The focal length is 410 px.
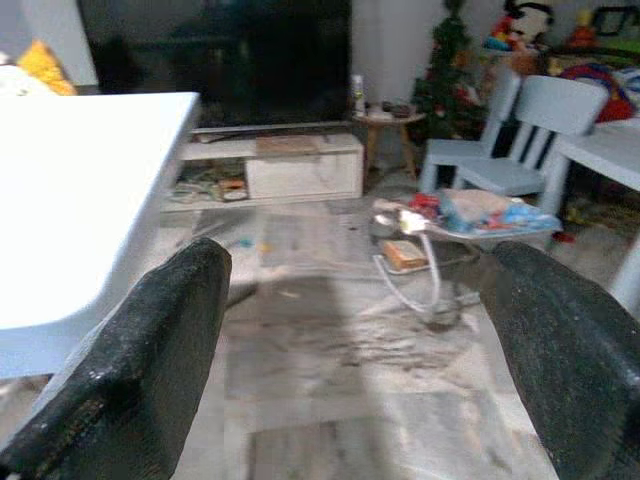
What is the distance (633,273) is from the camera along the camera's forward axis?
1193mm

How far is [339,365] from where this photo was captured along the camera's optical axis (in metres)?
1.135

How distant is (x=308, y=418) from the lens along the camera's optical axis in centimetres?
99.5

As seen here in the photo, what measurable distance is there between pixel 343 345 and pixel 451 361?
31.1 cm

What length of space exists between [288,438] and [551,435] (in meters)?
0.988

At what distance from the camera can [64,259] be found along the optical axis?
30.6 cm

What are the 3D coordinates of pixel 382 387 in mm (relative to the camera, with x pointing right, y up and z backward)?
(167, -401, -1072)

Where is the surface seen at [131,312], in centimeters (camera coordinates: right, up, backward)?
(-3.1, -1.2, -6.6)

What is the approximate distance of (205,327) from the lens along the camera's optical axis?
0.084 metres

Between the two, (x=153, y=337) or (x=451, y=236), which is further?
(x=451, y=236)

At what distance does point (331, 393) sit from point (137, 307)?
1.069 m

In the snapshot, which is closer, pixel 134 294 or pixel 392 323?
pixel 134 294

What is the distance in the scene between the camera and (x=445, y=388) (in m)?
1.068

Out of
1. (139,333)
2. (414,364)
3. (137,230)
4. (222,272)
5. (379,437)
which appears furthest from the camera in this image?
(414,364)

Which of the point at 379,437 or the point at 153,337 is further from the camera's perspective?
the point at 379,437

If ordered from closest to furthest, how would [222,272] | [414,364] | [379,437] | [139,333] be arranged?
[139,333]
[222,272]
[379,437]
[414,364]

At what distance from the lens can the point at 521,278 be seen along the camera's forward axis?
82 mm

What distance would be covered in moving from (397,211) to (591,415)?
136.7cm

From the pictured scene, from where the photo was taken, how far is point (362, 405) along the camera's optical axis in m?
1.024

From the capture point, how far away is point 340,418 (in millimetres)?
994

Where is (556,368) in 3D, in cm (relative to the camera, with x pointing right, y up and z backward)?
(4.2, -2.3, -7.1)

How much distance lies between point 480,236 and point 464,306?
1.195ft

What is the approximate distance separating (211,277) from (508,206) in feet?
4.689
